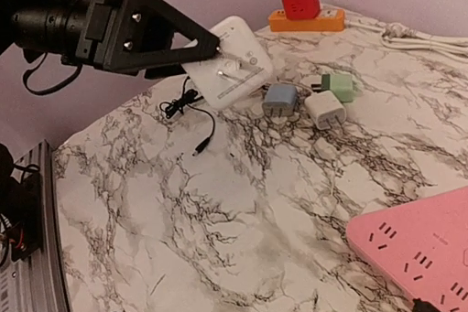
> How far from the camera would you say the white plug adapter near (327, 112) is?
approximately 387 millimeters
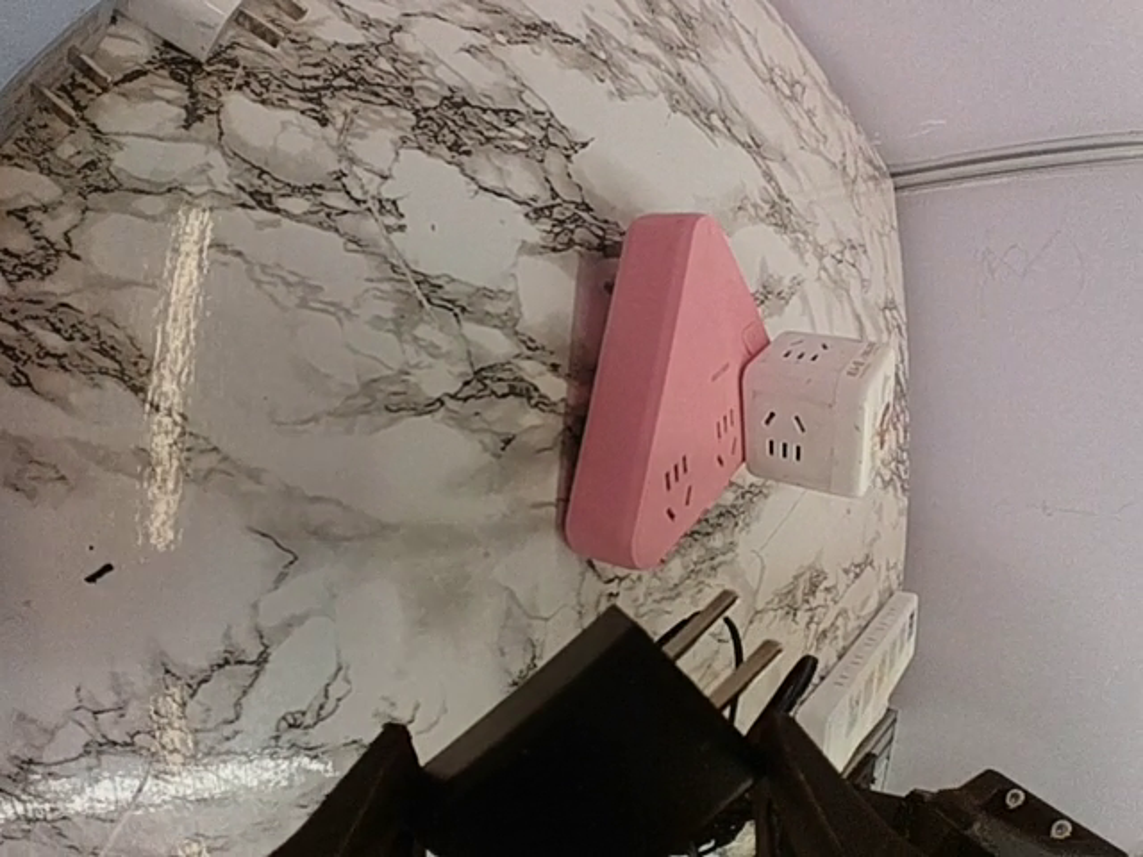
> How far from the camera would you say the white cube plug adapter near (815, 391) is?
approximately 229 millimeters
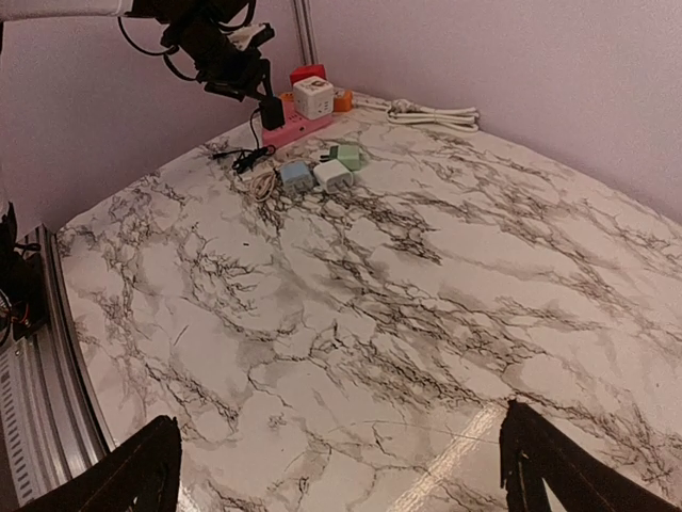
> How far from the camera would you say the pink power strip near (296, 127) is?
approximately 632 millimeters
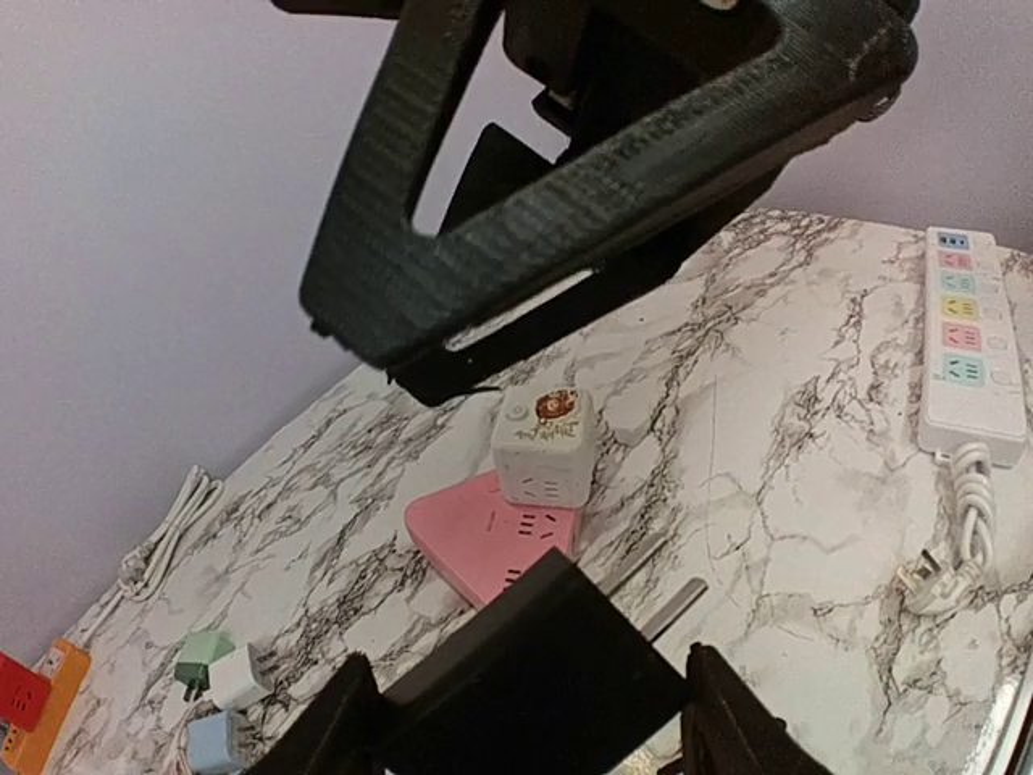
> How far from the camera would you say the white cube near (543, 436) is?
approximately 317 millimeters
